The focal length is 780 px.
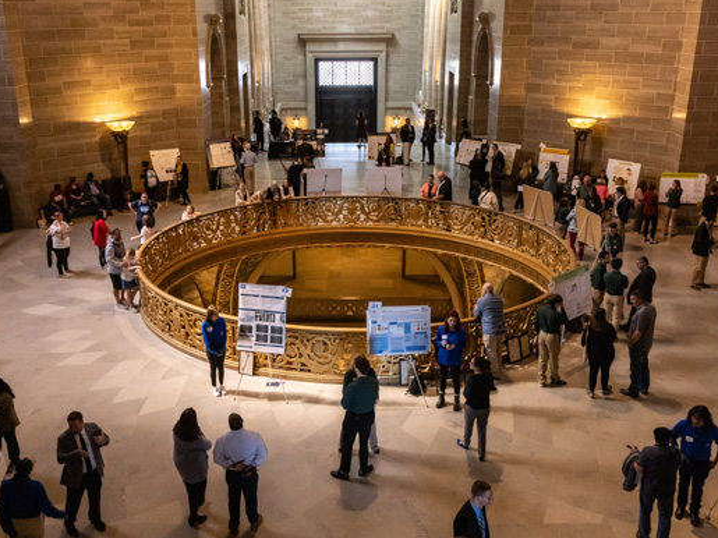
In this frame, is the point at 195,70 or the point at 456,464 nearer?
the point at 456,464

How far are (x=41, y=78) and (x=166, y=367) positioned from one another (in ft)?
34.2

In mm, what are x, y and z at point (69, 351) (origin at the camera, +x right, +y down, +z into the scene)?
(-4403, 1259, 11723)

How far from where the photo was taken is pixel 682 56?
1785cm

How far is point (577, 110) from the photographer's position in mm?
20012

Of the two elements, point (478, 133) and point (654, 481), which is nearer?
point (654, 481)

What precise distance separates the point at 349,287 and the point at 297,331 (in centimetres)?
1275

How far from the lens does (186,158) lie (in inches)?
841

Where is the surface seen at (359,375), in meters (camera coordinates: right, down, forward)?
(0.00, 1.12, 8.17)

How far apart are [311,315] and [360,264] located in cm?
265

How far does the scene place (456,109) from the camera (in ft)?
87.5

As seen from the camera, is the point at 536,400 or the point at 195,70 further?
the point at 195,70

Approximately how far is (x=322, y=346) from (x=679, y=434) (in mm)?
4816

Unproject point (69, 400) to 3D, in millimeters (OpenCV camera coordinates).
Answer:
(-3828, 1739, 10188)

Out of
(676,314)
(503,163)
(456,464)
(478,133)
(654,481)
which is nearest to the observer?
(654,481)

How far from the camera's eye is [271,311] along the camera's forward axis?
1040 centimetres

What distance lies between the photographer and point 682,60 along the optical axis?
1785 centimetres

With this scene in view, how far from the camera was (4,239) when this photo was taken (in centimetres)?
1760

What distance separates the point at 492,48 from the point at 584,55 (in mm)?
3287

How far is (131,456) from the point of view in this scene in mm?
8857

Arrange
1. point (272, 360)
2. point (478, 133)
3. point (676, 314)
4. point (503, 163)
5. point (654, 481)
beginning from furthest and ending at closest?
point (478, 133)
point (503, 163)
point (676, 314)
point (272, 360)
point (654, 481)

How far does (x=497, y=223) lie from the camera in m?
16.0

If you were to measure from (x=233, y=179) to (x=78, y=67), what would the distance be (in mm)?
5947
